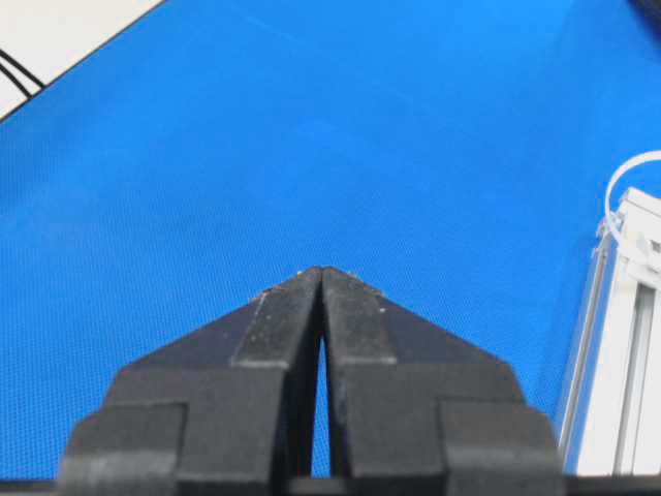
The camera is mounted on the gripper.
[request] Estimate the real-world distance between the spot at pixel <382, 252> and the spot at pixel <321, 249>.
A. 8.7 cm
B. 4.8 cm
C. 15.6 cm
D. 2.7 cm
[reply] D
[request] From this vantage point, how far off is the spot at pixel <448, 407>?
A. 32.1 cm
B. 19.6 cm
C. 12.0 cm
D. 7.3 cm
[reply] D
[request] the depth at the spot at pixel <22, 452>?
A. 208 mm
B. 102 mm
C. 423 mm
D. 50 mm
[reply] A
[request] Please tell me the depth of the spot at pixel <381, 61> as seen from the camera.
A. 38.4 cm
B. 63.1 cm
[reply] A
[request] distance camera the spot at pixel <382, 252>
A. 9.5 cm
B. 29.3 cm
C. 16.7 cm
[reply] B
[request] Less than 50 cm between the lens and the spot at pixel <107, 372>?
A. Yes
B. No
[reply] A
